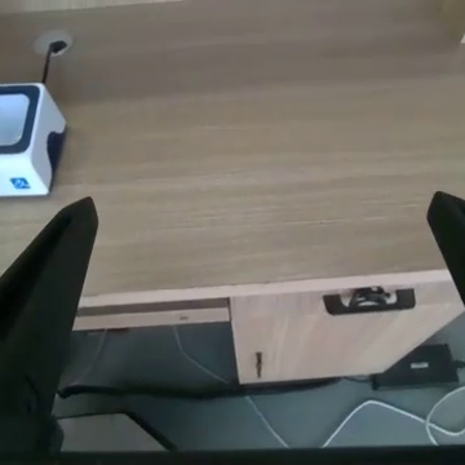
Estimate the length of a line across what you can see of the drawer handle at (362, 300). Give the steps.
True span ≈ 10.6 cm
Edge pixels: (325, 304), (413, 295)
Span in the image = √((413 − 325)² + (304 − 295)²) = 88 px
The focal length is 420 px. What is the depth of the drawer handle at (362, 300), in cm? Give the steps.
Depth = focal length × true span ÷ span in the image = 420 × 10.6 ÷ 88 = 50.6 cm
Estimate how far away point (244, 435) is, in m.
1.022
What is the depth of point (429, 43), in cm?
59.6
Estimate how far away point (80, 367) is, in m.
1.076
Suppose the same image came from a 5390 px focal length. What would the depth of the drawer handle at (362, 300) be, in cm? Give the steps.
Depth = focal length × true span ÷ span in the image = 5390 × 10.6 ÷ 88 = 649.2 cm
